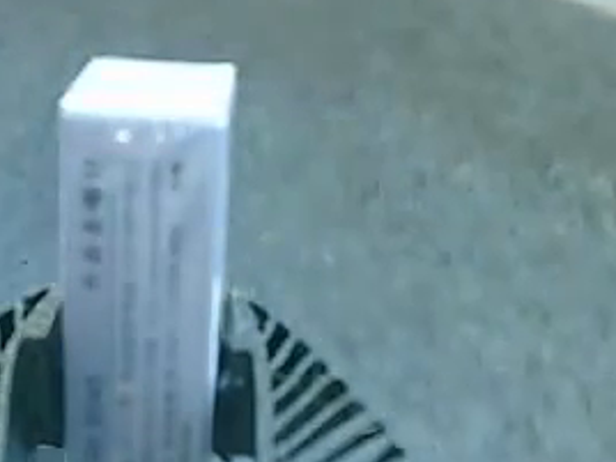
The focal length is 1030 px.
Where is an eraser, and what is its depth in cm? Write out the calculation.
Pixel: (141, 281)
Edges: (63, 337), (219, 345)
Size in the image = sqrt((219 - 63)^2 + (345 - 337)^2) = 156 px
True size ≈ 1.8 cm
Depth = focal length * true size / size in the image = 1030 * 1.8 / 156 = 11.9 cm
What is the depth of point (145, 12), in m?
0.45
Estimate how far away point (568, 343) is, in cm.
33.6
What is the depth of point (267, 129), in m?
0.40
